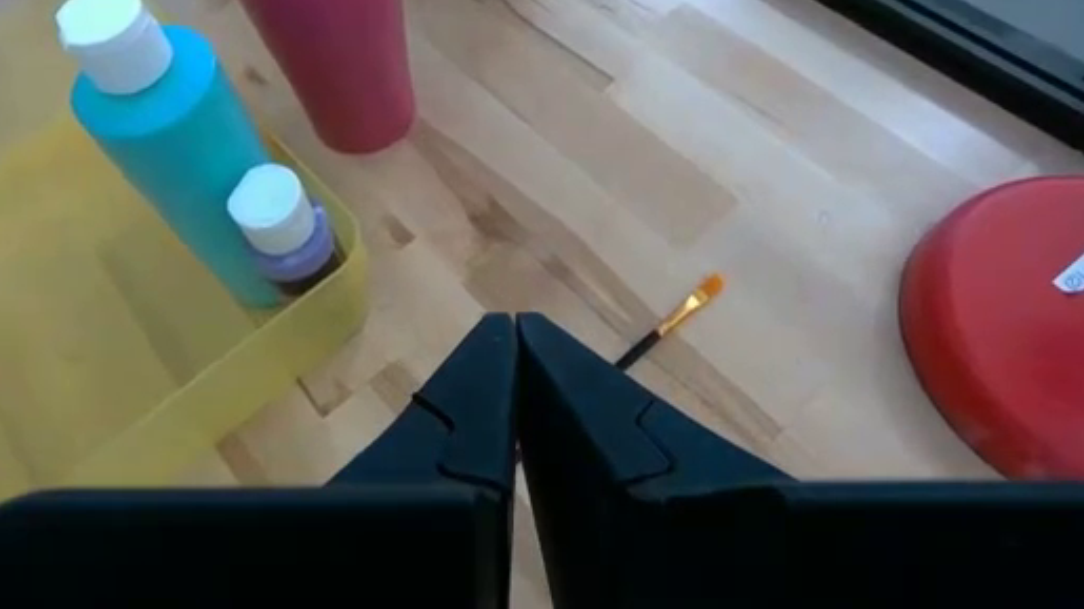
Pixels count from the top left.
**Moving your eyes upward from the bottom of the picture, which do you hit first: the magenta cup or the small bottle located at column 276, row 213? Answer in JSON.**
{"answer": "the small bottle"}

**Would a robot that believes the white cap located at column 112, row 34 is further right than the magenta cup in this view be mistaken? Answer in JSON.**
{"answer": "yes"}

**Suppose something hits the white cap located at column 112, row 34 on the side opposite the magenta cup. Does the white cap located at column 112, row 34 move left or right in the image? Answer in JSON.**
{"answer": "right"}

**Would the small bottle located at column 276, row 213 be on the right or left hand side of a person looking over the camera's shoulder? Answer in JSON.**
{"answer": "left"}

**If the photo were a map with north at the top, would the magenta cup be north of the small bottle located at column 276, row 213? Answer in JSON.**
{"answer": "yes"}

